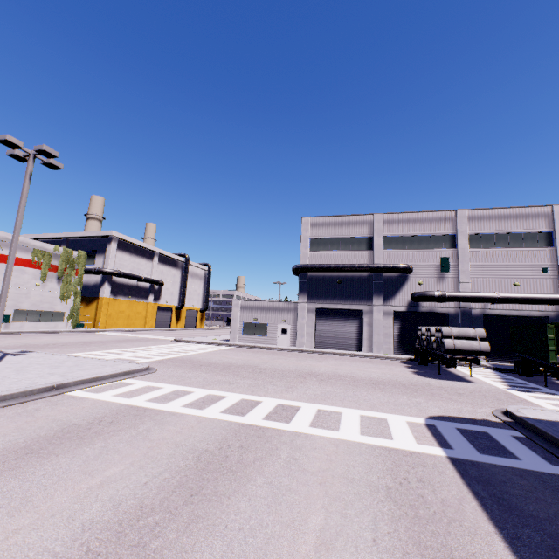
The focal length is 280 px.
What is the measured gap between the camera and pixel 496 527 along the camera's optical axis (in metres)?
4.21

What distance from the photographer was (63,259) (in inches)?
1485

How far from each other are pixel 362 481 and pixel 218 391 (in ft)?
23.5

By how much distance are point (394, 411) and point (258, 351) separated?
59.3 feet

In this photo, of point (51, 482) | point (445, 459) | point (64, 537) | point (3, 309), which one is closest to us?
point (64, 537)

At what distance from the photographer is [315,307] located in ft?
102

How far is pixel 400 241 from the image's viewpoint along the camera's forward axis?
29.8 metres

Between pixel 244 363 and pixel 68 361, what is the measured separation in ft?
31.7

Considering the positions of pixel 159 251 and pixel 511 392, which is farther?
pixel 159 251

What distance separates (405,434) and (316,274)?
24.3 m

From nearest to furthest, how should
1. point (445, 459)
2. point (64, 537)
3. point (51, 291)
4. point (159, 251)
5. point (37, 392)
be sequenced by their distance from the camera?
point (64, 537) < point (445, 459) < point (37, 392) < point (51, 291) < point (159, 251)

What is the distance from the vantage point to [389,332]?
28562 millimetres

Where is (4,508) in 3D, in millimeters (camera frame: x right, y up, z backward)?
(-3970, -3313, -4039)

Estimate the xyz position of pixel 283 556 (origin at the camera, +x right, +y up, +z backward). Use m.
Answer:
(0.05, -3.46, -3.48)

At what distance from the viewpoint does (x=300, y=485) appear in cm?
504

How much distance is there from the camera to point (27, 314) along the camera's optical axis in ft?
112

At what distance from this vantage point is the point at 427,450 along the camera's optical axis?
681 centimetres

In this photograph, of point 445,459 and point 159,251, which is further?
point 159,251

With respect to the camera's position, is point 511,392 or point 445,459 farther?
point 511,392

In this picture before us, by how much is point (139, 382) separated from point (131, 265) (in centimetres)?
4355

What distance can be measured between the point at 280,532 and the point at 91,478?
3469 mm

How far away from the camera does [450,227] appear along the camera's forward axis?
2862cm

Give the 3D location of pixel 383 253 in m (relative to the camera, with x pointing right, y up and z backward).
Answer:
(11.19, 2.76, -29.97)
